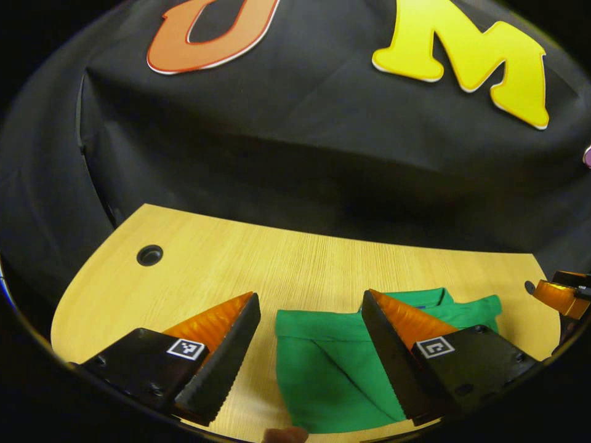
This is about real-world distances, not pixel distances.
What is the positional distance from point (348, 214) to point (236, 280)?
0.628 ft

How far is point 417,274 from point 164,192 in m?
0.48

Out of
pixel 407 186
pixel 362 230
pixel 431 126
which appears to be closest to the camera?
pixel 431 126

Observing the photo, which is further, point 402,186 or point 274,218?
point 274,218

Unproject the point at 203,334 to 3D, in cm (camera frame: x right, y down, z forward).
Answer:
(-4.9, 6.5, 7.8)

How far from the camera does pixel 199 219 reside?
33.3 centimetres

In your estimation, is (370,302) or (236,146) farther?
(236,146)

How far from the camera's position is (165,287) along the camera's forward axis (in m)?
0.22

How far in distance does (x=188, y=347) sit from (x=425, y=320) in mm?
123

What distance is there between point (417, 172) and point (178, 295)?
36.6cm

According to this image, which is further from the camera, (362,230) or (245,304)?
(362,230)

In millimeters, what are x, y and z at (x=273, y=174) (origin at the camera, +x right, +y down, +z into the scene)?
(-31, -72, 260)

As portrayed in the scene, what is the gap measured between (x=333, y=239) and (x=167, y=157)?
1.070 ft

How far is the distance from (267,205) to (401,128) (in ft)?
0.73

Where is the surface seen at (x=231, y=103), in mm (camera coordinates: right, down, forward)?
(-85, -168, 199)

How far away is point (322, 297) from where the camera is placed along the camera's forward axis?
229 millimetres

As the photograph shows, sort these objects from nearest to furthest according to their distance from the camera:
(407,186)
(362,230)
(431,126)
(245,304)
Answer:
(245,304)
(431,126)
(407,186)
(362,230)

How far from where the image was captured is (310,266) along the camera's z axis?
0.27 metres

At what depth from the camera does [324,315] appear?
0.21 meters

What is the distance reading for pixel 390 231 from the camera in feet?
0.95

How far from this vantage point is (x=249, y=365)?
149mm

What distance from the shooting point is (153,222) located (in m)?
0.32

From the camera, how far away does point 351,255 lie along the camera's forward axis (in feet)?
0.95
